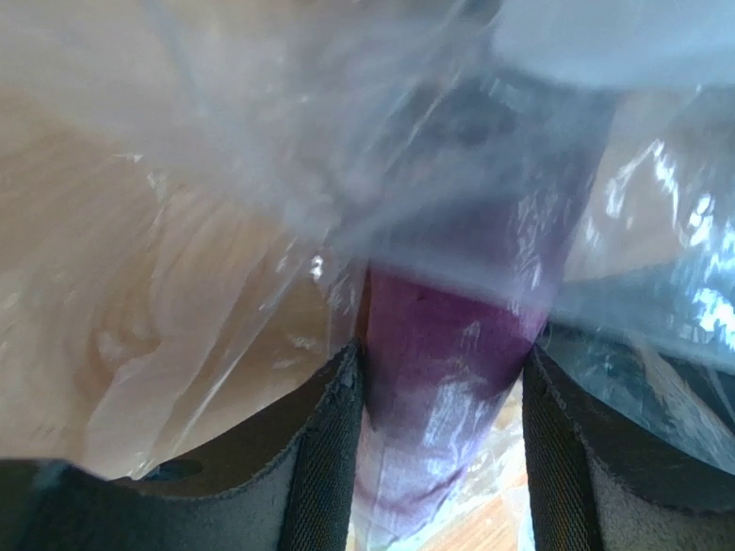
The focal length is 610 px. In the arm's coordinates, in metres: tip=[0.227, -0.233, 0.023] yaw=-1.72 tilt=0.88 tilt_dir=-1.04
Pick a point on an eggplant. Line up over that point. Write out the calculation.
Eggplant: at (458, 325)
Going straight down, the gripper lands at: (442, 359)
Error right in the picture ≈ -0.007 m, after correcting for the viewing angle (in raw pixels, the point is right of the landing spot)
Error up in the picture ≈ 0.016 m
Picture right, in the arm's axes = (cos(yaw), sin(yaw)) = (cos(-1.72), sin(-1.72)) = (-0.149, -0.989)
Picture up, in the arm's axes = (-sin(yaw), cos(yaw)) = (0.989, -0.149)
Move = error right · picture right + error up · picture up = -0.007 · (-0.149, -0.989) + 0.016 · (0.989, -0.149) = (0.017, 0.005) m
Target = tip + move = (0.227, -0.233) + (0.017, 0.005) = (0.244, -0.228) m
Length of the move = √(0.017² + 0.005²) = 0.018 m
Lined up before the move (within 0.02 m)? 0.018 < 0.02, so yes
